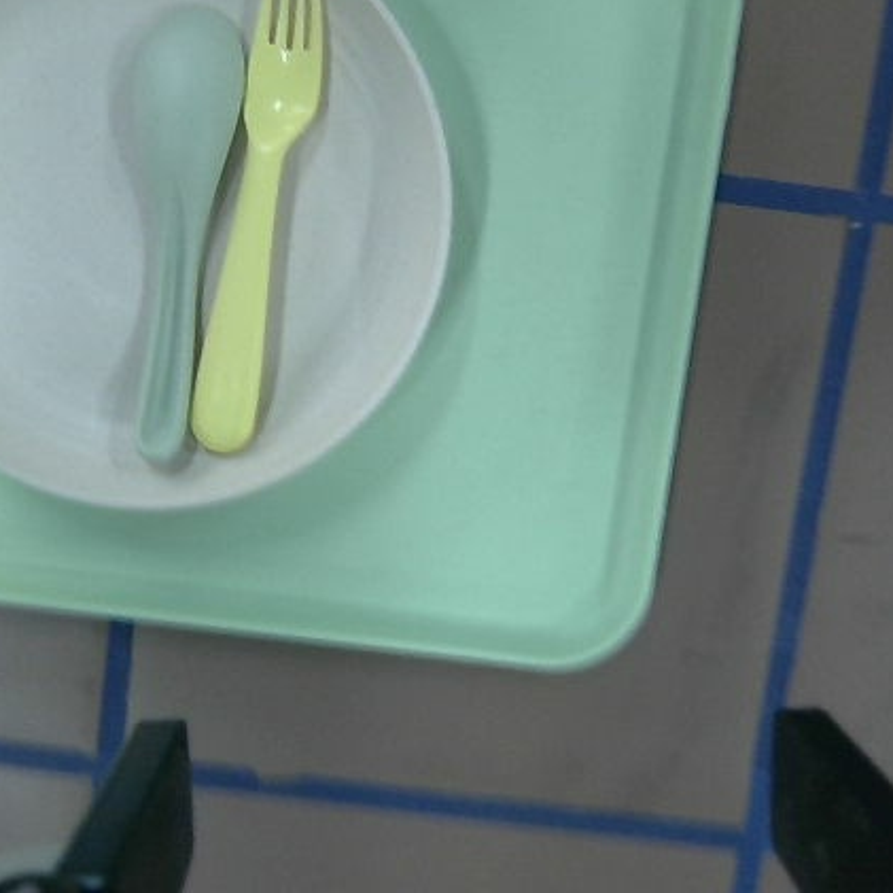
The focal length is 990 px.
how much to nudge the hand left or right for the fork at (285, 71)
(A) left by 52mm
(B) right by 52mm
(A)
For alignment with the fork at (285, 71), how much vertical motion in the tool frame does the gripper need?
(A) down by 145mm
(B) up by 145mm
(B)
